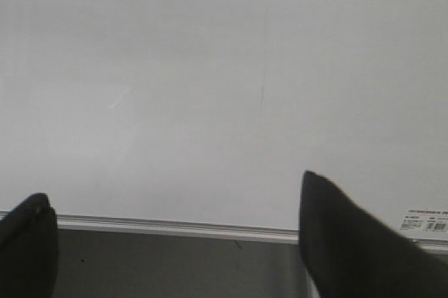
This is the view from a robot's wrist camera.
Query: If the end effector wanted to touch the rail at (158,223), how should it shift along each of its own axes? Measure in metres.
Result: Left by 0.018 m, down by 0.173 m, forward by 0.236 m.
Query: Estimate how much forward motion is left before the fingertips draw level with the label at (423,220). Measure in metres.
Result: 0.232 m.
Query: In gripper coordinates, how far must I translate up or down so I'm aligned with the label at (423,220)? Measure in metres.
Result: Down by 0.164 m.
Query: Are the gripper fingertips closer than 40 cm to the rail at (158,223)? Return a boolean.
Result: True
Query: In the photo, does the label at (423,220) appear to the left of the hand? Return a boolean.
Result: False
